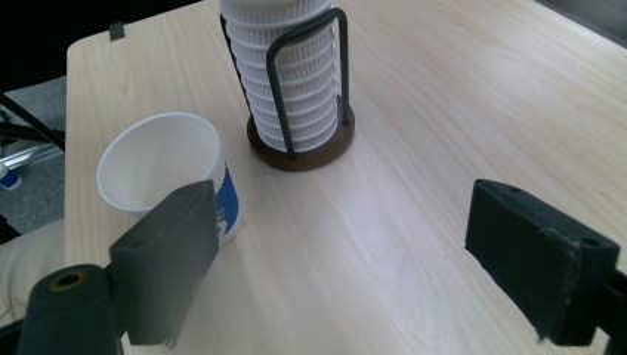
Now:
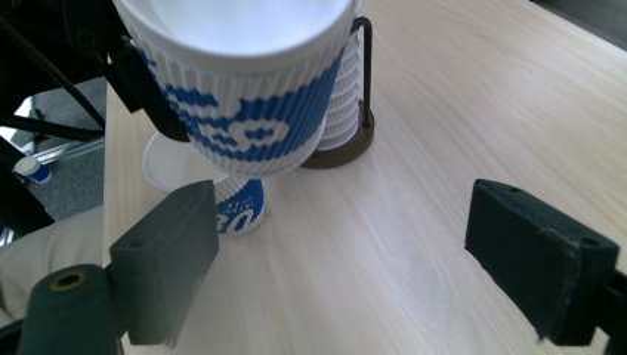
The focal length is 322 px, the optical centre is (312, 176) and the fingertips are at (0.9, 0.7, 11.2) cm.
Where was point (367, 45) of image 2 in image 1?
[343, 37]
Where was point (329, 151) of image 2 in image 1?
[307, 152]
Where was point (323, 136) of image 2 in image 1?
[300, 137]
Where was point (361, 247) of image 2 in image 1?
[344, 254]
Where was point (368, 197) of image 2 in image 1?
[351, 200]
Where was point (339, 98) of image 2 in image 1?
[315, 96]
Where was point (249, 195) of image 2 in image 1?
[221, 207]
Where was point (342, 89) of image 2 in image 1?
[318, 86]
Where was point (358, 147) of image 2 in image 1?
[338, 146]
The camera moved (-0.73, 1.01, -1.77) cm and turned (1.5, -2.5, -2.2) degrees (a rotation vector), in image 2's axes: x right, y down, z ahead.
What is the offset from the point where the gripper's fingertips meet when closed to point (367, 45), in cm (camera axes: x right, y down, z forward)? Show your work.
Same point in image 1: (343, 37)
Lens distortion: small
Without the rotation = (343, 37) rotated by (-1.5, 2.5, 2.2) degrees = (362, 48)
Shift in x = 362 - 367 = -5 px, too small to triangulate
Depth by eye ≈ 25.3 cm
Right of the camera = (x - centre x) × depth / focal length = (367 - 312) × 25.3 / 322 = 4.3 cm
Down from the camera = (y - centre y) × depth / focal length = (45 - 176) × 25.3 / 322 = -10.3 cm
Offset = (right, down, depth) - fingertips = (4.3, -10.3, 25.3) - (0.9, 0.7, 11.2) = (3.4, -11.0, 14.1) cm
If I closed now, would that point be between the fingertips? no
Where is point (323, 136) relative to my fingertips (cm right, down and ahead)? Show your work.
Same point in image 1: (300, 137)
Lens distortion: small
Without the rotation = (300, 137) rotated by (-1.5, 2.5, 2.2) degrees = (315, 145)
Shift in y = 145 - 136 = 9 px, too small to triangulate
Depth by eye ≈ 29.6 cm
Right of the camera = (x - centre x) × depth / focal length = (323 - 312) × 29.6 / 322 = 1.0 cm
Down from the camera = (y - centre y) × depth / focal length = (136 - 176) × 29.6 / 322 = -3.7 cm
Offset = (right, down, depth) - fingertips = (1.0, -3.7, 29.6) - (0.9, 0.7, 11.2) = (0.1, -4.4, 18.4) cm
If I closed now, would that point be between the fingertips? no
